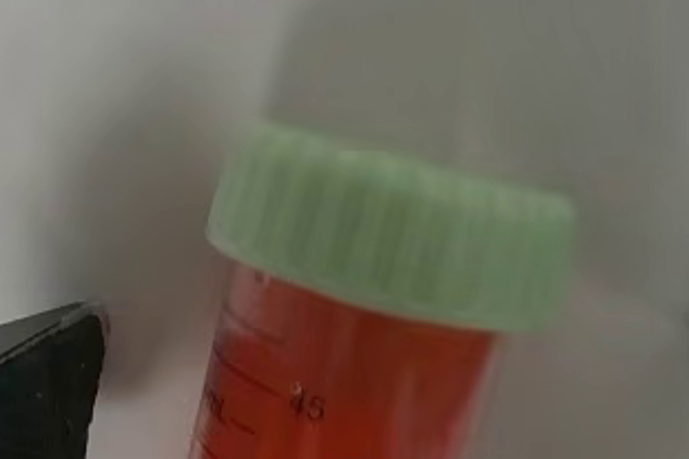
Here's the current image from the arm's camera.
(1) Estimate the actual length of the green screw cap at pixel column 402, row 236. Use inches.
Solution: 1.5 inches
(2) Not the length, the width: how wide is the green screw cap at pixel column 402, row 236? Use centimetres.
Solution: 1.5 centimetres
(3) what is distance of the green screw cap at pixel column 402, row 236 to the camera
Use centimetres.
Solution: 7.9 centimetres
